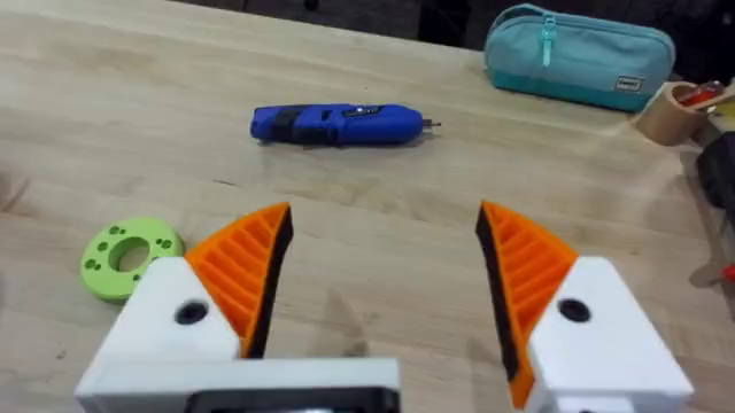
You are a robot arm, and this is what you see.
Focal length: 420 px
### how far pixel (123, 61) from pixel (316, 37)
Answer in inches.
Straight line: 9 inches.

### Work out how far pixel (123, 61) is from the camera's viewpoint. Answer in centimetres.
That's 48 centimetres.

